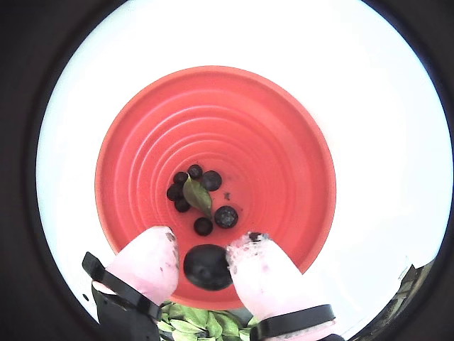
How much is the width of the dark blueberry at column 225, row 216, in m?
About 0.019 metres across.
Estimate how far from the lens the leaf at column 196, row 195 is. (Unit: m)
Estimated at 0.208 metres.
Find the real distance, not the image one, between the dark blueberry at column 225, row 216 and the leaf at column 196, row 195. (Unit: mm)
33 millimetres
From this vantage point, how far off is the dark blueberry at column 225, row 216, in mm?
It's roughly 194 millimetres from the lens.
